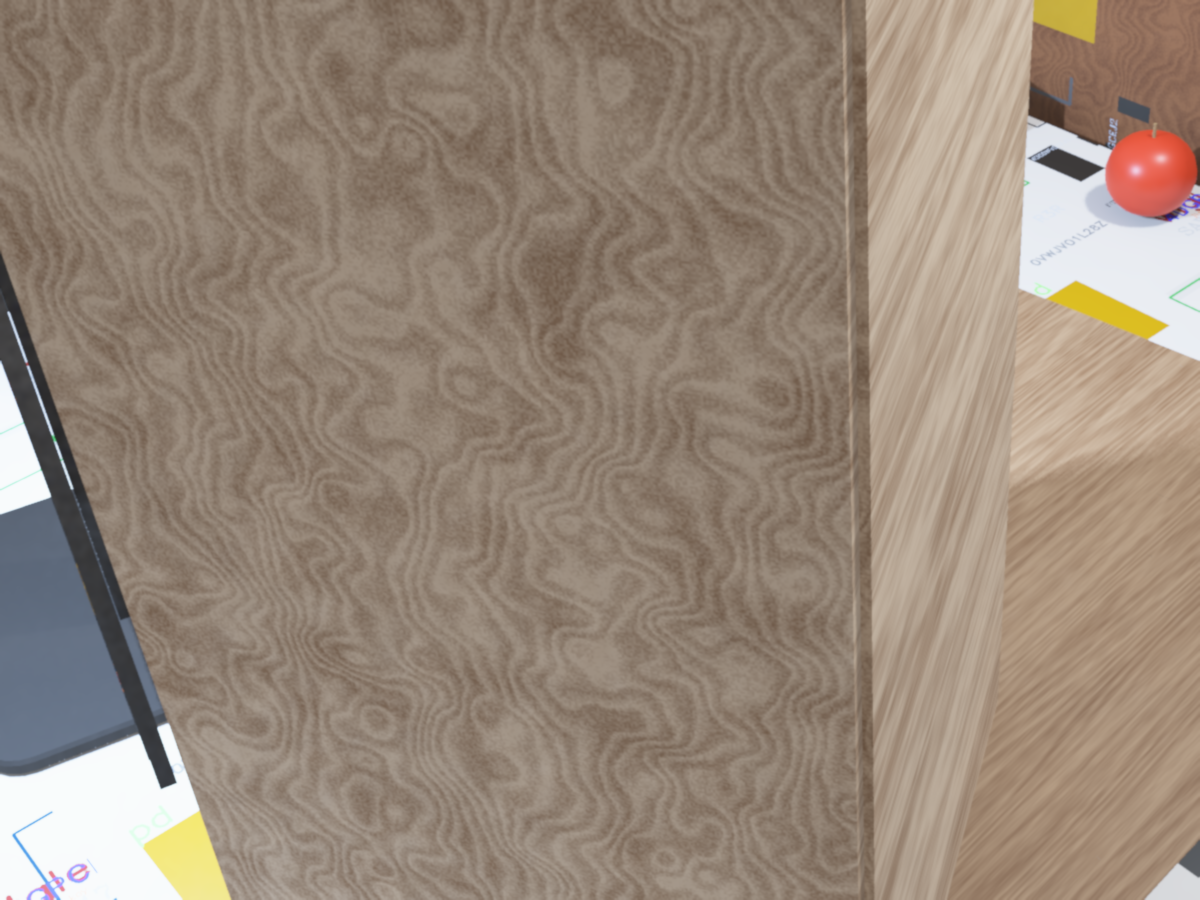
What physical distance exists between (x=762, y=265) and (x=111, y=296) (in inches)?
8.37

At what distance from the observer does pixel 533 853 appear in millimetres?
668

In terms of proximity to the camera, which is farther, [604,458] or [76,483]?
[76,483]

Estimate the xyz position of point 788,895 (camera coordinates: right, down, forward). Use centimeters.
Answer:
(6.5, 15.4, 63.2)

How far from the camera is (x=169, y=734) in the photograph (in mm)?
972

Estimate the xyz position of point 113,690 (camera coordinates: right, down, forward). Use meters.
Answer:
(-0.263, 0.130, 0.988)

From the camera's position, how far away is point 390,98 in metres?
0.48

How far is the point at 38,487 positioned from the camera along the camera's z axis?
3.786ft

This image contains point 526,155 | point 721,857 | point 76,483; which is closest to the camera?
point 526,155

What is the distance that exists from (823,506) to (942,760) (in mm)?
274

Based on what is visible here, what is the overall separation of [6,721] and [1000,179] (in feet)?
1.99

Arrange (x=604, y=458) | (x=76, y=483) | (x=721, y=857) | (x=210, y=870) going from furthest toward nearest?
(x=76, y=483)
(x=210, y=870)
(x=721, y=857)
(x=604, y=458)

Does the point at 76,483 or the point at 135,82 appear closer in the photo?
the point at 135,82

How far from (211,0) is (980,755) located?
567 millimetres

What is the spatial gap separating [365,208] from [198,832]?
0.50 meters

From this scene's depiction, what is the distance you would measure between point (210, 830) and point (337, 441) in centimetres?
24.1

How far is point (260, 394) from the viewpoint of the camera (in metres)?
0.57

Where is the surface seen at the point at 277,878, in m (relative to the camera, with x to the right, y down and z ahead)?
(-0.131, 0.174, 0.740)

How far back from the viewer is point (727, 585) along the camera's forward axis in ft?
1.80

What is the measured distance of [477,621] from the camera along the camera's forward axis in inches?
23.55

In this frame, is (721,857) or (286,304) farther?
(721,857)

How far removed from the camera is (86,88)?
0.51m

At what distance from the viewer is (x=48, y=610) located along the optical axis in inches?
41.15
